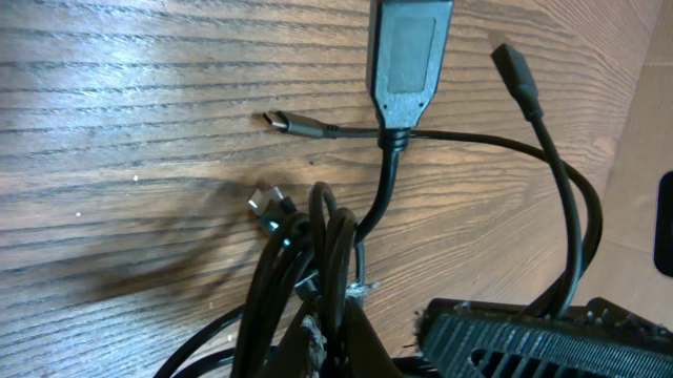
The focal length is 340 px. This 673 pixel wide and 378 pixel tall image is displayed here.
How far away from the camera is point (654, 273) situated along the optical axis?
71.9 centimetres

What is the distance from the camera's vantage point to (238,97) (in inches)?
5.19

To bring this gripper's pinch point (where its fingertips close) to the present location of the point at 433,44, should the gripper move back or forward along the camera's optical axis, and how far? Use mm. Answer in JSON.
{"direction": "back", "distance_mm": 17}

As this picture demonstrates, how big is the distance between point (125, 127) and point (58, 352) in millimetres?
78

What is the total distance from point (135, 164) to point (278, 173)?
5.7cm

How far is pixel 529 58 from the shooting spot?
1.005 ft

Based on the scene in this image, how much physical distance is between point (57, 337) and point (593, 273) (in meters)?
0.986

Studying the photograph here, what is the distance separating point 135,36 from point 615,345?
16.8 centimetres

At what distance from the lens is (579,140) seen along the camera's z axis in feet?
1.647

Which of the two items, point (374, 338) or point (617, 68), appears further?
point (617, 68)

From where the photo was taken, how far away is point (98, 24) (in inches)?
3.84

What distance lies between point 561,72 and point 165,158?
0.418 meters

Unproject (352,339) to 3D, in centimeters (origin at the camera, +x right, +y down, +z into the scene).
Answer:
(0.3, 2.9, 6.7)

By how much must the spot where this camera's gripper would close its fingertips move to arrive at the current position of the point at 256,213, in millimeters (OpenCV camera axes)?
(-35, -23, 55)

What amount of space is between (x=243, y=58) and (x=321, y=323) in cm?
10.1

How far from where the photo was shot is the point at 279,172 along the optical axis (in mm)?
154

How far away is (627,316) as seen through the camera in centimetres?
11.4

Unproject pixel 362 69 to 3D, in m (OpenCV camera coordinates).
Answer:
(0.012, -0.061, 0.172)

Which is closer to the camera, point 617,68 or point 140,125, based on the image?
point 140,125

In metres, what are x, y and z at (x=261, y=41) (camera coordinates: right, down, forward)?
(-0.030, -0.058, 0.132)

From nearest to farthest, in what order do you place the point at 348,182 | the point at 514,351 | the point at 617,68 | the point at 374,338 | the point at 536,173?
the point at 374,338, the point at 514,351, the point at 348,182, the point at 536,173, the point at 617,68

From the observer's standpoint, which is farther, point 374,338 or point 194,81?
point 194,81

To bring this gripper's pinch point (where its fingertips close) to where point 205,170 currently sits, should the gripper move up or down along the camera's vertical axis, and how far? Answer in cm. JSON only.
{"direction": "up", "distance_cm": 4.1}

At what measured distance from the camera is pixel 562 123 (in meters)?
0.422

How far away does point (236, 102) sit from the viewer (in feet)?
0.432

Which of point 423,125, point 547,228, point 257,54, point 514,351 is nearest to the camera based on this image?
point 514,351

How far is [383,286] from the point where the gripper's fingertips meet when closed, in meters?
0.150
